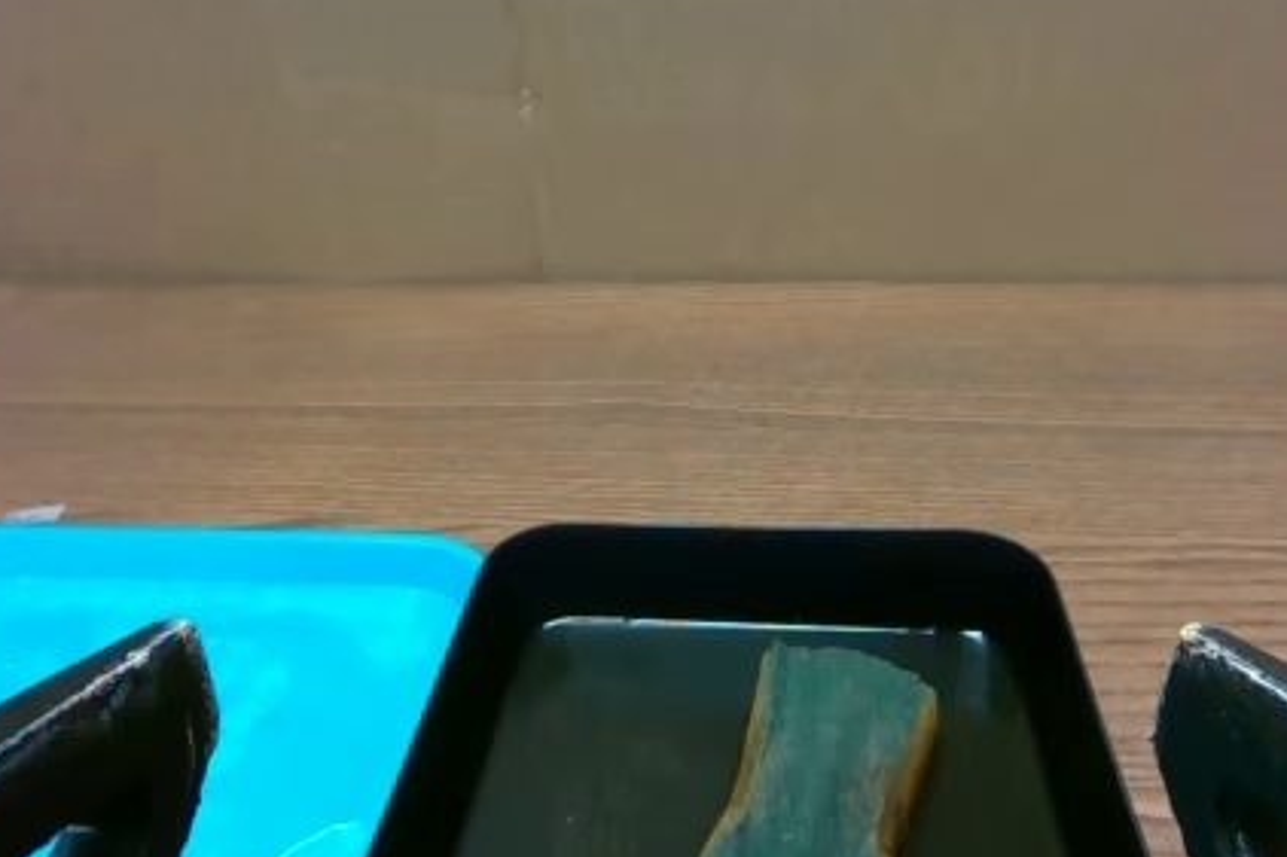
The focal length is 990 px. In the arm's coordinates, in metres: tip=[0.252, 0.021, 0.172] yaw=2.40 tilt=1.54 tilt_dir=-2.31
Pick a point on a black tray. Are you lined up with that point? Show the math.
Black tray: at (767, 574)
Spot straight below the gripper: below the image
Gap right in the image ≈ 0.021 m
Gap up in the image ≈ 0.201 m
Image right, in the arm's axes = (cos(yaw), sin(yaw)) = (cos(2.40), sin(2.40)) = (-0.737, 0.675)
Image up, in the arm's axes = (-sin(yaw), cos(yaw)) = (-0.675, -0.737)
Move = gap right × image right + gap up × image up = 0.021 × (-0.737, 0.675) + 0.201 × (-0.675, -0.737) = (-0.151, -0.134) m
New position = tip + move = (0.252, 0.021) + (-0.151, -0.134) = (0.101, -0.113) m
Distance to move = √((-0.151)² + (-0.134)²) = 0.202 m
Lined up (within 0.02 m)? 0.202 ≥ 0.02, so no
